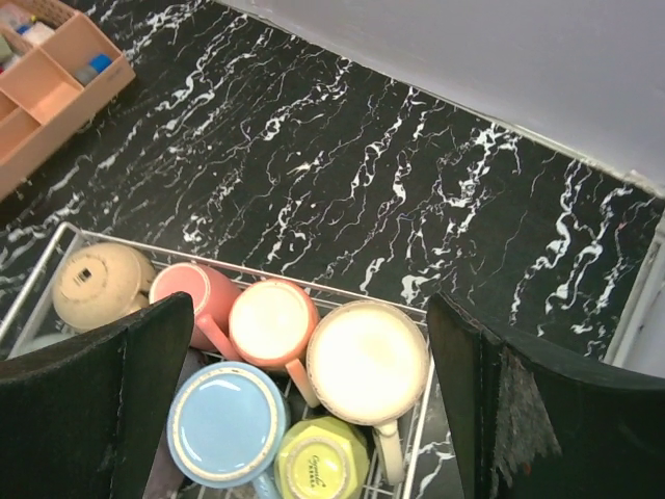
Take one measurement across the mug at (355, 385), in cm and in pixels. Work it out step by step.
True span: about 8.8 cm
Opposite edges: (309, 375), (416, 400)
Span in pixels = sqrt((416 - 309)^2 + (400 - 375)^2) = 110 px
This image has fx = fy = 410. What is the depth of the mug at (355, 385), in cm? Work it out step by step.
Distance = focal length * true span / span in pixels = 410 * 8.8 / 110 = 32.8 cm
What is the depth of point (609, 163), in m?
0.570
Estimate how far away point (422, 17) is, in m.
0.560
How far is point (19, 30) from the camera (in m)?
0.686
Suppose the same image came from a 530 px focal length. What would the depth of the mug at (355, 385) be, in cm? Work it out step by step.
Distance = focal length * true span / span in pixels = 530 * 8.8 / 110 = 42.4 cm
